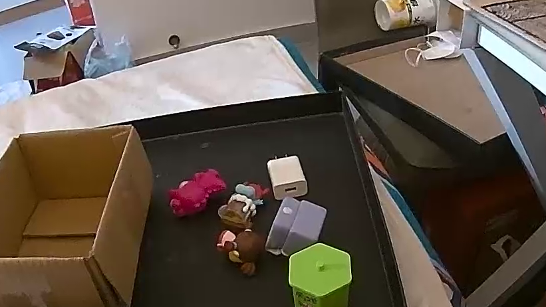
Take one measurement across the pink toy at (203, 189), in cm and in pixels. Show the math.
Real size ≈ 6.6 cm
Endpoints: (171, 209), (222, 178)
Size in the image = sqrt((222 - 171)^2 + (209 - 178)^2) = 60 px
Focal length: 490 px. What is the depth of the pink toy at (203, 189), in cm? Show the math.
Distance from the camera = focal length * real size / size in the image = 490 * 6.6 / 60 = 53.9 cm
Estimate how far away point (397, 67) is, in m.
0.794
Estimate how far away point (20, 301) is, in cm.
40.3
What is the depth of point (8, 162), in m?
0.495
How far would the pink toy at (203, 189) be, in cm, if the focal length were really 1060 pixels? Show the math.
Distance from the camera = focal length * real size / size in the image = 1060 * 6.6 / 60 = 116.6 cm
